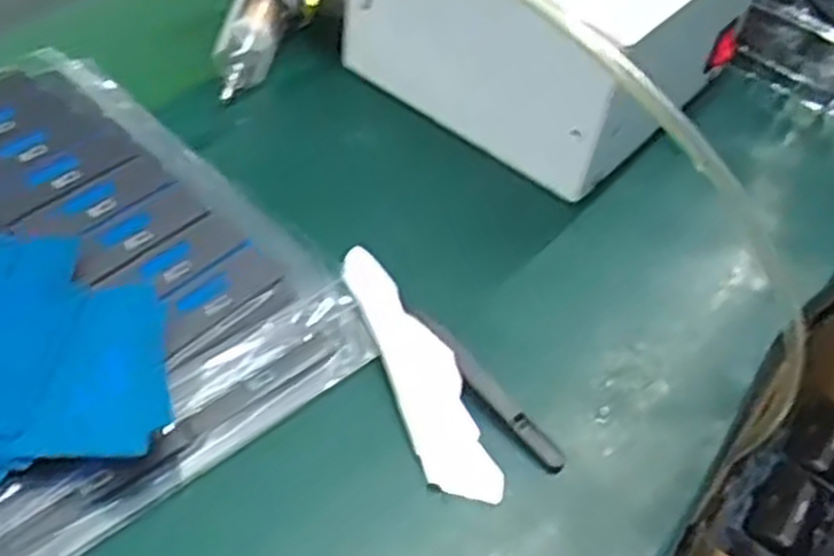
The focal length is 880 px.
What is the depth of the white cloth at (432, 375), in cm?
38.0
